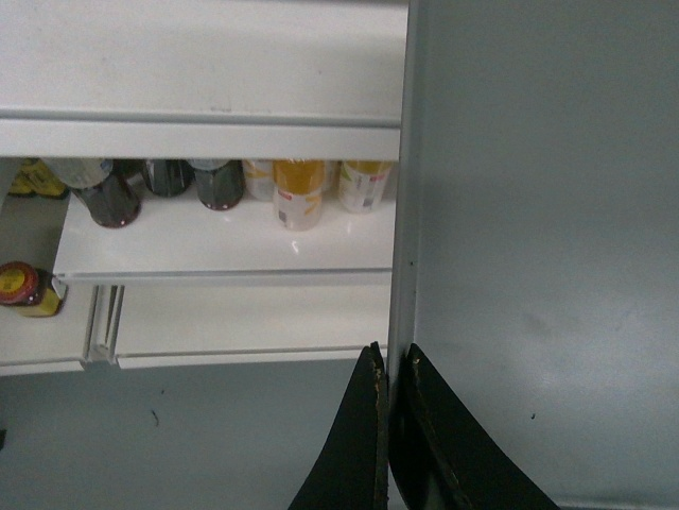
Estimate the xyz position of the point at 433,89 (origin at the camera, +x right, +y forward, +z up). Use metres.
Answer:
(0.023, 0.114, 0.047)

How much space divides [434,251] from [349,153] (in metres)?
0.221

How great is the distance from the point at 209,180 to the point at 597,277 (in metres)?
0.516

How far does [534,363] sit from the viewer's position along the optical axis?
108 millimetres

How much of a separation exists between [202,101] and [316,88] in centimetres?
8.5

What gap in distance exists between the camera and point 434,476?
2.88 inches

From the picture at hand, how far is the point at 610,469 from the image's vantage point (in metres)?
0.107

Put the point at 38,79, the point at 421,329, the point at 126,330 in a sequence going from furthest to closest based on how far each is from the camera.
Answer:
the point at 126,330, the point at 38,79, the point at 421,329

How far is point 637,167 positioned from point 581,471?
82 mm

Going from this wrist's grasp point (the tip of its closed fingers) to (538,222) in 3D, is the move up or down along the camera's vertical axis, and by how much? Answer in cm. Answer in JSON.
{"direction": "up", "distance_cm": 3.4}

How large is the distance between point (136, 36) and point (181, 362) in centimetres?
61.2

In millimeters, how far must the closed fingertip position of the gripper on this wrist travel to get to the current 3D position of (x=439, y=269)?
27

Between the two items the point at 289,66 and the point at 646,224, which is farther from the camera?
the point at 289,66

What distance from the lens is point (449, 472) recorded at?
0.066m

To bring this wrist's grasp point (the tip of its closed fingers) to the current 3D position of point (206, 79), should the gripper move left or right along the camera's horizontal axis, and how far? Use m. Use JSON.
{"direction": "left", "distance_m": 0.115}

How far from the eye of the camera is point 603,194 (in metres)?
0.116

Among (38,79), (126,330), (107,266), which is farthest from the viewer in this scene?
(126,330)

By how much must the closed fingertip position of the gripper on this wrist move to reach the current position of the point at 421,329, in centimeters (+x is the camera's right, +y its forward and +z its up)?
(0.9, 0.5, 0.7)

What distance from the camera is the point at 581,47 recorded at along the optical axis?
12.1 cm

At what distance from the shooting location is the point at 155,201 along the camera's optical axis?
0.603m

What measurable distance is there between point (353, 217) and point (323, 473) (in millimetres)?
564

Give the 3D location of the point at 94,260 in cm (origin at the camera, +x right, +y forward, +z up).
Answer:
(-33.2, 56.5, 0.6)

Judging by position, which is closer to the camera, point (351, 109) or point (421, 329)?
point (421, 329)

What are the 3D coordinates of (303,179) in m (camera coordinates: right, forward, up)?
(-0.051, 0.503, 0.101)

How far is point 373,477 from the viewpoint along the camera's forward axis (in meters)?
0.064

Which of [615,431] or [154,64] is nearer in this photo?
[615,431]

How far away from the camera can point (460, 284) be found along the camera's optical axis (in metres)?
0.109
